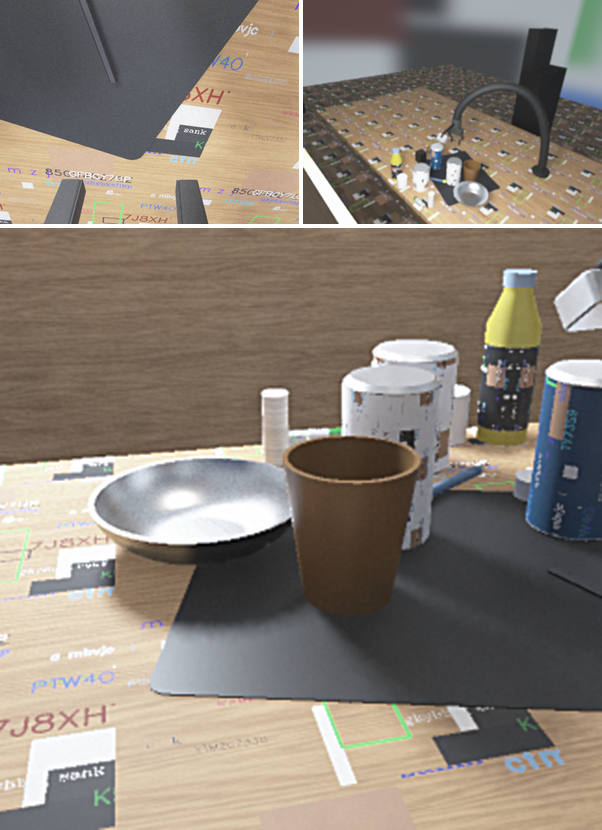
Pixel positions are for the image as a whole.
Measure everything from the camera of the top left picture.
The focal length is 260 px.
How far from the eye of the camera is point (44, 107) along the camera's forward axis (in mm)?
209

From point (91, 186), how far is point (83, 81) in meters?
0.141

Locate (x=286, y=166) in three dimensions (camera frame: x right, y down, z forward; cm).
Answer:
(14.0, 5.5, 26.0)

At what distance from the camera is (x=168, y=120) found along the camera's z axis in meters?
0.218

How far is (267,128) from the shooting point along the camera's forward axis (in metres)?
0.225

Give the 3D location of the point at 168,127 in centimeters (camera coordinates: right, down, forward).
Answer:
(1.7, 1.3, 22.5)

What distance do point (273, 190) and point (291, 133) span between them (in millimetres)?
93

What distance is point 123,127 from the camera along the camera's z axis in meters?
0.223

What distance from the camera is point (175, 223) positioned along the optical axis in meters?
0.340

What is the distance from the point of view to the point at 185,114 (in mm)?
215

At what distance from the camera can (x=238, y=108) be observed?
0.211 meters

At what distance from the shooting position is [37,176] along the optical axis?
0.272m

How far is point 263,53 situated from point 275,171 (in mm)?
145

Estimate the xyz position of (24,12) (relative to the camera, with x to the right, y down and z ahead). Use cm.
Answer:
(-7.8, -6.2, 15.9)

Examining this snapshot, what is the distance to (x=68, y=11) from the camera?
0.159 meters

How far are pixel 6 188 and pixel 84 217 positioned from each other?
0.100 metres
